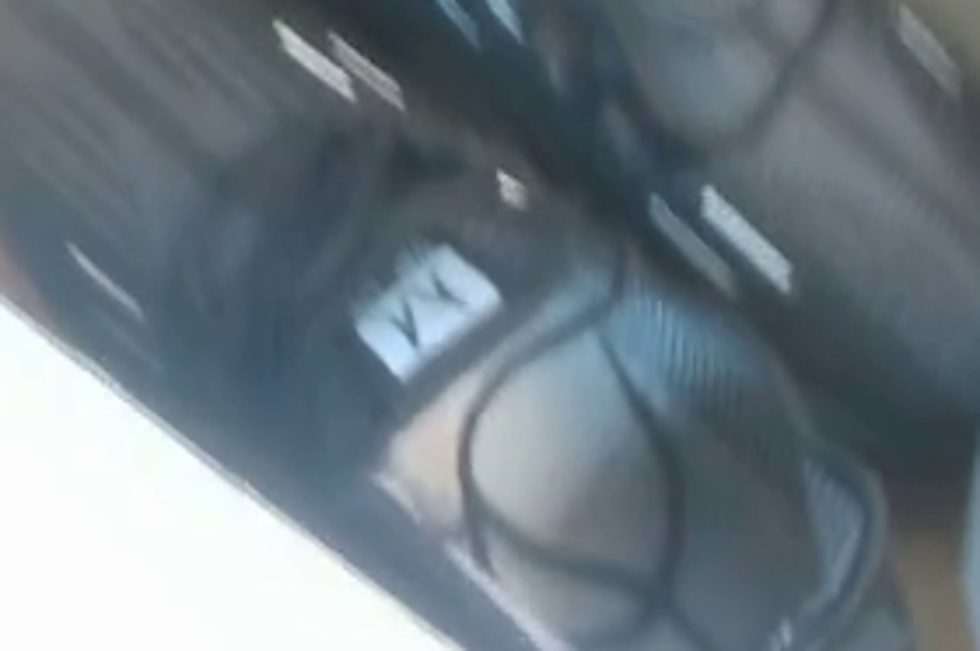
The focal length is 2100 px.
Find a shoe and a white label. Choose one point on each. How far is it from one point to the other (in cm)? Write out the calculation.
Shoe: at (446, 369), depth ~ 41.0 cm
White label: at (439, 292), depth ~ 41.8 cm
Offset across the image ~ 1.4 cm
Depth offset = 41.8 - 41.0 = 0.8 cm
Distance = sqrt(offset across the image**2 + depth offset**2) = sqrt(1.4**2 + 0.8**2) = 1.6 cm
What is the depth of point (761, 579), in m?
0.395
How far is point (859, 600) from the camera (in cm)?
39.8
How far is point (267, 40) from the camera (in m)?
0.471
